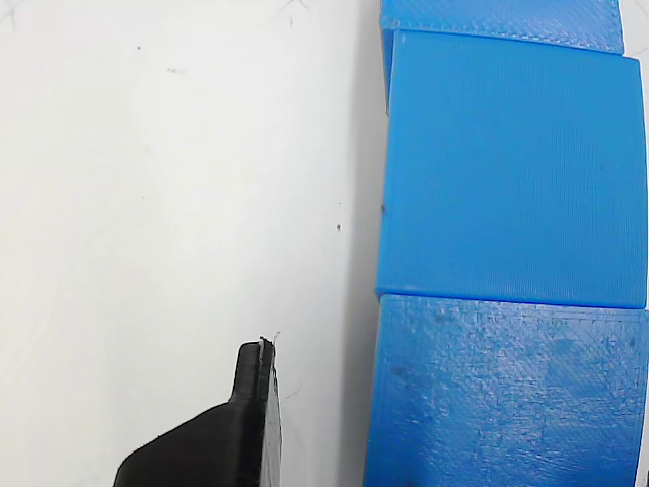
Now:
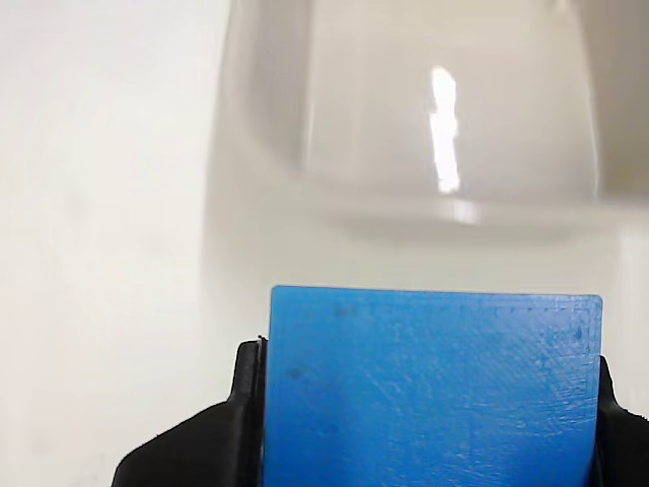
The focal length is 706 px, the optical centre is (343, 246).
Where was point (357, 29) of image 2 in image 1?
out of view
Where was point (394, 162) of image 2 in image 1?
out of view
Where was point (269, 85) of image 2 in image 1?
out of view
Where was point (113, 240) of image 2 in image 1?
out of view
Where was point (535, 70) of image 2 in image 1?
out of view
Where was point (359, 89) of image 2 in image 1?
out of view
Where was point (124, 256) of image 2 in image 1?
out of view
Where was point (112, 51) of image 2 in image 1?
out of view
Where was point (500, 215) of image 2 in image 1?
out of view
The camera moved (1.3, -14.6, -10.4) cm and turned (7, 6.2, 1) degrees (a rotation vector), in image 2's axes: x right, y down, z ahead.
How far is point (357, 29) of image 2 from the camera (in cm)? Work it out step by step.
Same point in image 1: out of view, so can't triangulate
Depth by eye ~ 35.3 cm
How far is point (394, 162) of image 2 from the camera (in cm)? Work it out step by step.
Same point in image 1: out of view, so can't triangulate
Depth by eye ~ 33.1 cm
